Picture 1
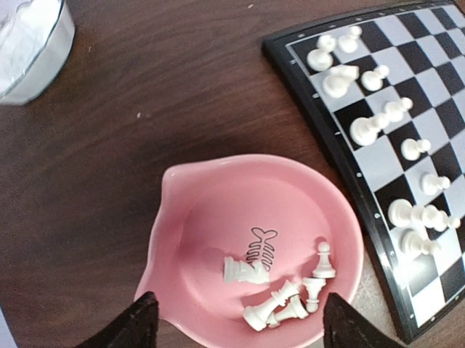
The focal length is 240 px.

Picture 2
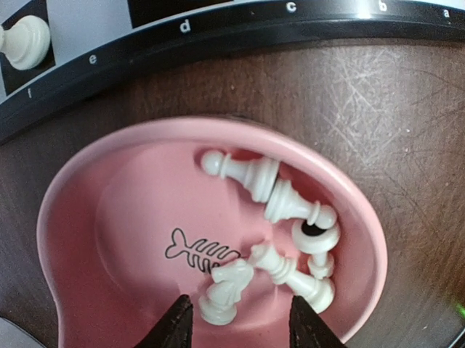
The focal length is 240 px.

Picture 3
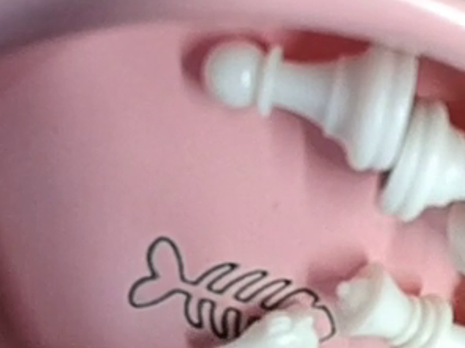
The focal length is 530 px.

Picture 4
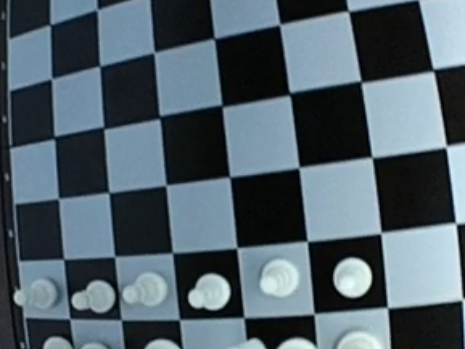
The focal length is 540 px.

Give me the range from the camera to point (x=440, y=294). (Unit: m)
0.209
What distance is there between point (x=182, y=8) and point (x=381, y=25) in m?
0.095
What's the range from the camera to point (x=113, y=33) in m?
0.265
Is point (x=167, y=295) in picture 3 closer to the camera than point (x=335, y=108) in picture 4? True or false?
true
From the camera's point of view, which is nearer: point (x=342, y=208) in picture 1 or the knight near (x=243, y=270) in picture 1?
point (x=342, y=208) in picture 1
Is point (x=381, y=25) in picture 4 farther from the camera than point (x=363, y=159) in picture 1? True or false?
true
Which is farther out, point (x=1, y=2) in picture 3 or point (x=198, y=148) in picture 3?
point (x=198, y=148) in picture 3
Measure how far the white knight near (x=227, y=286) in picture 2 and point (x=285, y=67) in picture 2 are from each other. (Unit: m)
0.088
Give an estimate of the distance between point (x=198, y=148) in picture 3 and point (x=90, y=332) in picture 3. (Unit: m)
0.046
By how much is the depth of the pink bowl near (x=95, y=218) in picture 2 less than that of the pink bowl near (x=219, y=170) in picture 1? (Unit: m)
0.048
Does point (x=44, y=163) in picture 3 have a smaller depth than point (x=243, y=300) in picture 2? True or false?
true
